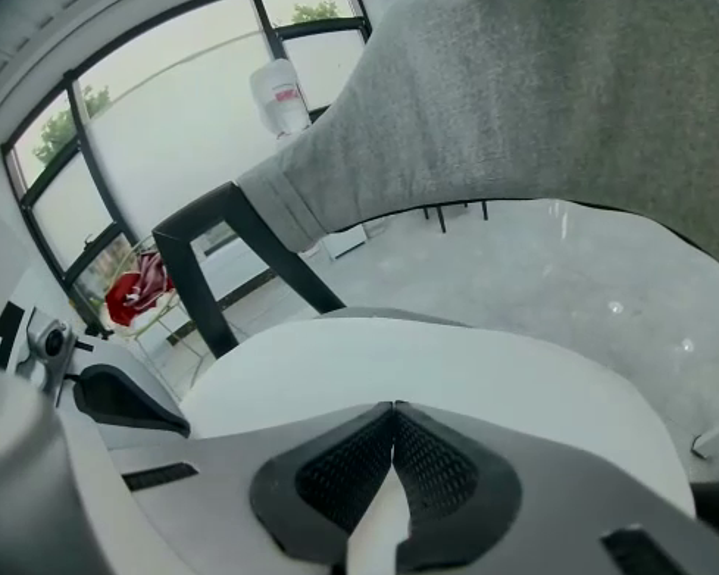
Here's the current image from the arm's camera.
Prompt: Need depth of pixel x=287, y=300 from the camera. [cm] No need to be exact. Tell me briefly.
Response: I'd estimate 139 cm.

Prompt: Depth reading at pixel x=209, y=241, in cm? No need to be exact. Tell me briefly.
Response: 176 cm or so.

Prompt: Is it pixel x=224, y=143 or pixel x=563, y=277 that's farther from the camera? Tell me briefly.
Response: Pixel x=224, y=143 is further away.

